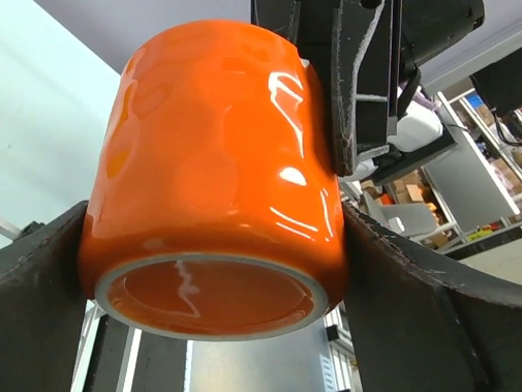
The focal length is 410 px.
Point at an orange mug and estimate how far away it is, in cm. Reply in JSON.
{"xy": [213, 237], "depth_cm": 9.5}
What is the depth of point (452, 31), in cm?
24.6
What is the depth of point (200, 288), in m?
0.124
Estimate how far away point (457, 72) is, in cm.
71.6
